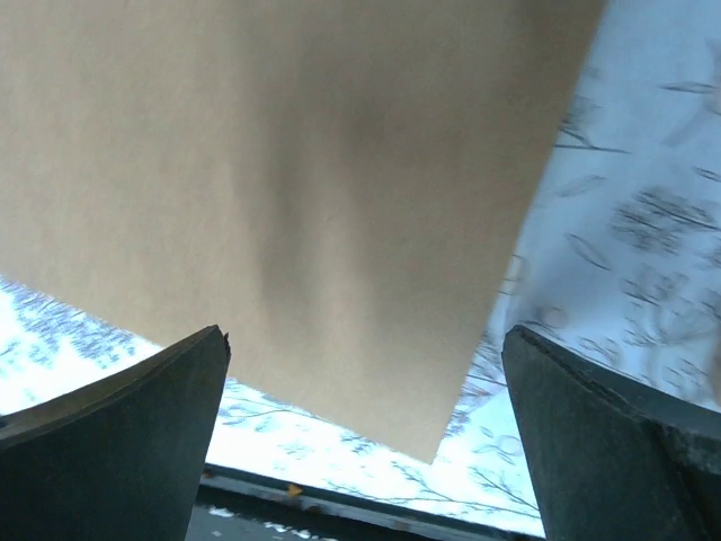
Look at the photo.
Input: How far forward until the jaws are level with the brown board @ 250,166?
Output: 4.7 cm or so.
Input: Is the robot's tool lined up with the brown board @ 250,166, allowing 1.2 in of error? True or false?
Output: false
